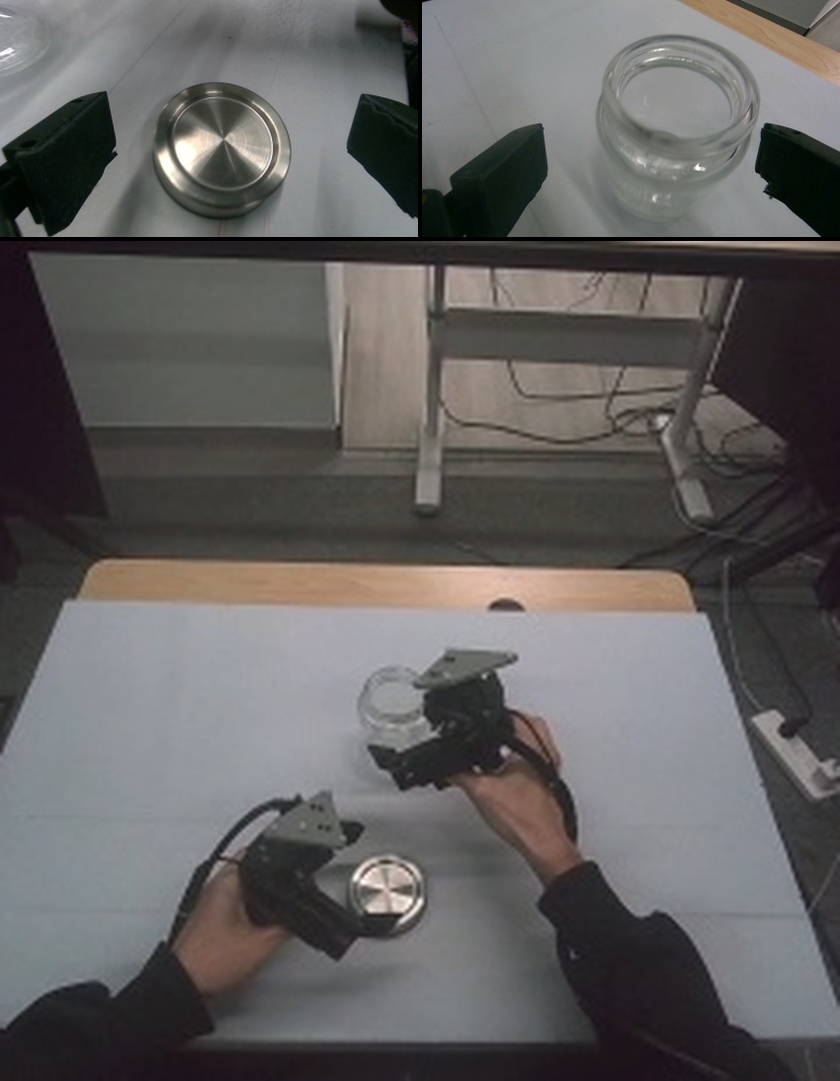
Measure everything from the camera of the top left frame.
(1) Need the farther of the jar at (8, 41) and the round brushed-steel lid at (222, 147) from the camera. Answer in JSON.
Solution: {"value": "jar"}
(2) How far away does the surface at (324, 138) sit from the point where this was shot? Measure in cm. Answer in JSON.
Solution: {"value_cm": 15.2}
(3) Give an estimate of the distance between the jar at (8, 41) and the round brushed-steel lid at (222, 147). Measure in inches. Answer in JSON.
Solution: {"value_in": 6.1}
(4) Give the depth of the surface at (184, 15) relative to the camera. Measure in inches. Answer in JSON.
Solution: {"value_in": 7.7}
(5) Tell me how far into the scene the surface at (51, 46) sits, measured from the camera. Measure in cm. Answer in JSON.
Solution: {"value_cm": 16.0}
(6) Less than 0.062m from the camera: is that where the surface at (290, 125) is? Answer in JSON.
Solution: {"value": false}
